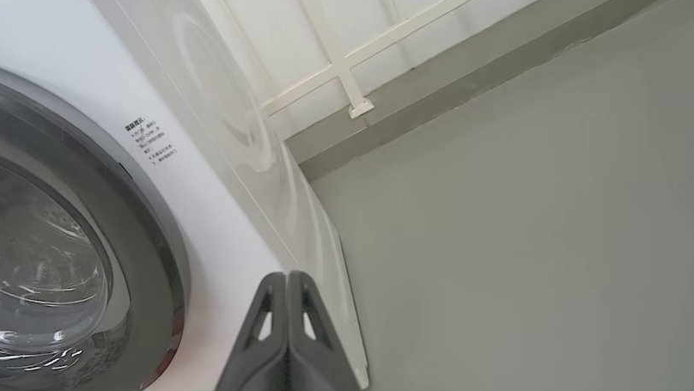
From where the picture was taken, pixel (649, 297) is about 588mm away.
Checking pixel (13, 249) against pixel (595, 284), the one with less depth is pixel (13, 249).
Out of pixel (611, 31) and pixel (15, 92), closest to the camera is pixel (15, 92).
In this photo, of pixel (581, 292) and pixel (52, 318), the more distant one is pixel (581, 292).
In the real scene, pixel (611, 31) and pixel (13, 249) are separated by 1413mm, point to point.
Pixel (52, 318) lies at a distance from pixel (649, 297) of about 804mm.
